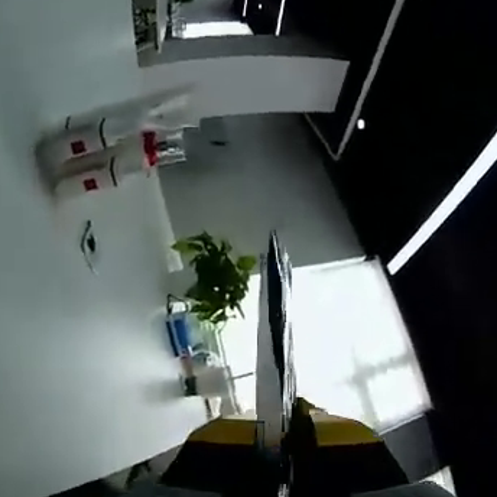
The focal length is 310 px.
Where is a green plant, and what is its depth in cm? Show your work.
Location: (218, 289)
Endpoints: (209, 235), (230, 312)
Size in the image = √((230 - 209)² + (312 - 235)²) = 80 px
True size ≈ 33.3 cm
Distance from the camera = focal length · true size / size in the image = 310 · 33.3 / 80 = 129.0 cm
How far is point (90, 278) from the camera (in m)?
0.364
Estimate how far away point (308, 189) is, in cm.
333.6
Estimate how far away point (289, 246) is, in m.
3.014
